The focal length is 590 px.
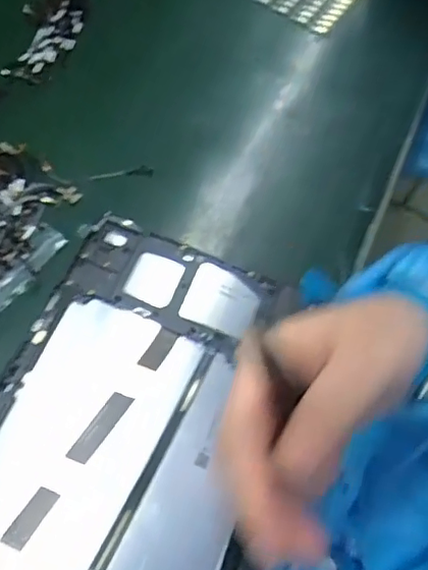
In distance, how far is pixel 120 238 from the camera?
372 millimetres

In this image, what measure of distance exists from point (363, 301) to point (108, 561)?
170 mm

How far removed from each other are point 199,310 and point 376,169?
0.20m

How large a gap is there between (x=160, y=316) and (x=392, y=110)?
0.29m

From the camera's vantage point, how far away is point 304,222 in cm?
44.1

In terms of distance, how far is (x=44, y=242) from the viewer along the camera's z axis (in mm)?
387

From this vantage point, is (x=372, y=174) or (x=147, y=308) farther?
(x=372, y=174)

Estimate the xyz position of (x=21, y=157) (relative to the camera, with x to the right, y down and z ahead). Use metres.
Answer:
(-0.141, -0.094, 0.423)

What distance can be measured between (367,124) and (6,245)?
0.969 feet

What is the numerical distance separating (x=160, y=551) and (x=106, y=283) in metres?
0.15

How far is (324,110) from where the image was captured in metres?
0.47

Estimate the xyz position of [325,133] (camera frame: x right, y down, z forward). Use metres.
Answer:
(0.086, -0.118, 0.471)

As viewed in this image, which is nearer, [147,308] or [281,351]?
[281,351]

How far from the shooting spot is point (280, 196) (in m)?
0.45

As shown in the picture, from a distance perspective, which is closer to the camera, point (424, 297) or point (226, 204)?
point (424, 297)

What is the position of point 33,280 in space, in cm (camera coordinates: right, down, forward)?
(-11.7, -0.3, 37.3)

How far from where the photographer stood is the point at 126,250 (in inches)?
14.47

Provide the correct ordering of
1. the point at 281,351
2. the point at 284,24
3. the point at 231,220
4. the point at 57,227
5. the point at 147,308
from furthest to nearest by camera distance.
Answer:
the point at 284,24 > the point at 231,220 > the point at 57,227 > the point at 147,308 > the point at 281,351

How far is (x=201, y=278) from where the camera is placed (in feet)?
1.21

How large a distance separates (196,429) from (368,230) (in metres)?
0.20

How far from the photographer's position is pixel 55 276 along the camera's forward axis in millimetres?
381

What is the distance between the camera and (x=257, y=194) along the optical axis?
0.45 m

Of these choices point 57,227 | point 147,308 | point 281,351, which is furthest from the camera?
point 57,227
